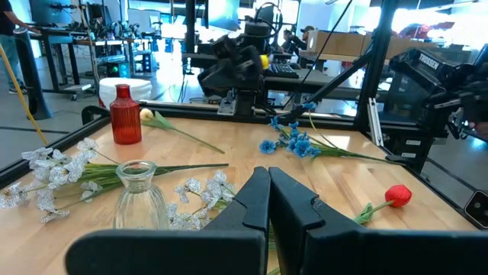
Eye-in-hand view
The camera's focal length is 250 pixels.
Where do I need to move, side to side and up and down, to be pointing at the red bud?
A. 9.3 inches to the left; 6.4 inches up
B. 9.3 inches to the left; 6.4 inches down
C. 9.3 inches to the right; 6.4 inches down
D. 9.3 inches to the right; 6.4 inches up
C. 9.3 inches to the right; 6.4 inches down
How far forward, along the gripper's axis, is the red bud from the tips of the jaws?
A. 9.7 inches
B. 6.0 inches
A. 9.7 inches
